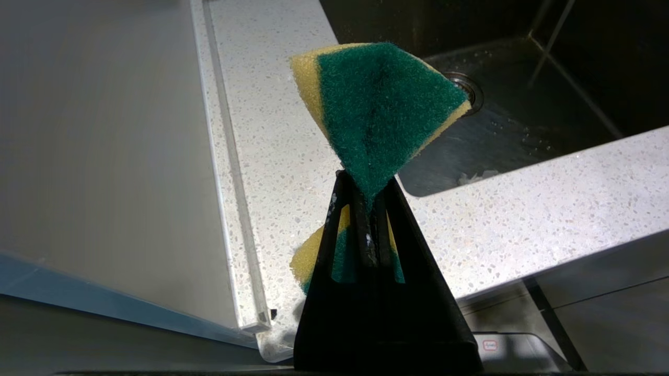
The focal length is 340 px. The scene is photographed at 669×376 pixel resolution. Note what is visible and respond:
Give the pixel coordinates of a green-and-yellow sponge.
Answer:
[377,112]

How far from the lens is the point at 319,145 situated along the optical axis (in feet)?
0.974

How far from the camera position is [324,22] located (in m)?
0.380
